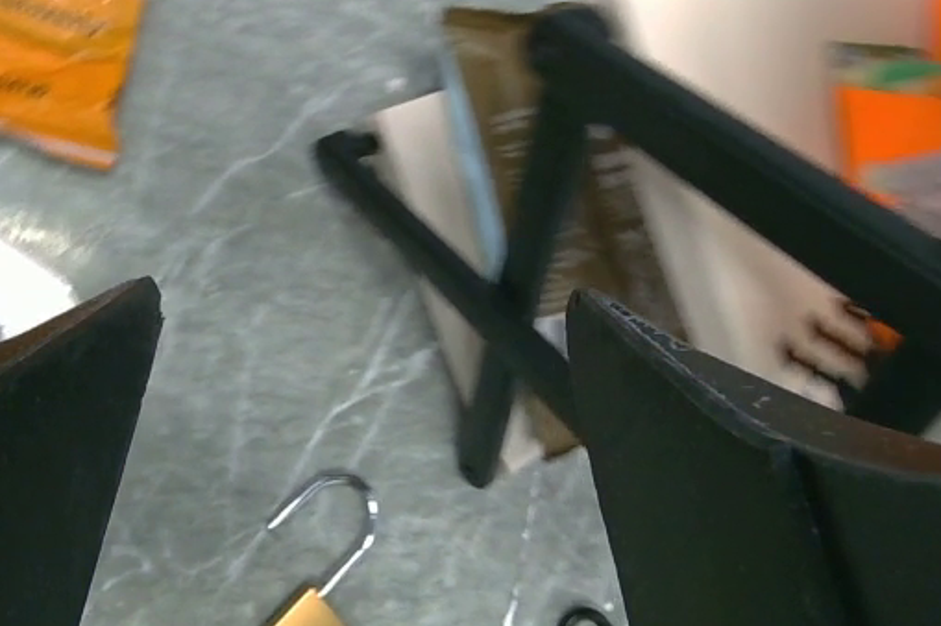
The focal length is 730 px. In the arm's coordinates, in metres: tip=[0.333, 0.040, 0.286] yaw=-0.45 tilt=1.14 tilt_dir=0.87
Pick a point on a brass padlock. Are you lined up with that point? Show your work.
Brass padlock: at (304, 625)
Going straight down, the gripper lands at: (137, 330)
Error right in the picture ≈ 0.098 m
Error up in the picture ≈ -0.158 m
Picture right, in the arm's axes = (cos(yaw), sin(yaw)) = (cos(-0.45), sin(-0.45)) = (0.900, -0.435)
Picture up, in the arm's axes = (-sin(yaw), cos(yaw)) = (0.435, 0.900)
Move = error right × picture right + error up × picture up = 0.098 × (0.900, -0.435) + (-0.158) × (0.435, 0.900) = (0.019, -0.185) m
Goal = tip + move = (0.333, 0.040) + (0.019, -0.185) = (0.352, -0.145) m
Length of the move = √(0.019² + (-0.185)²) = 0.186 m
Lined up (within 0.02 m)? 0.186 ≥ 0.02, so no
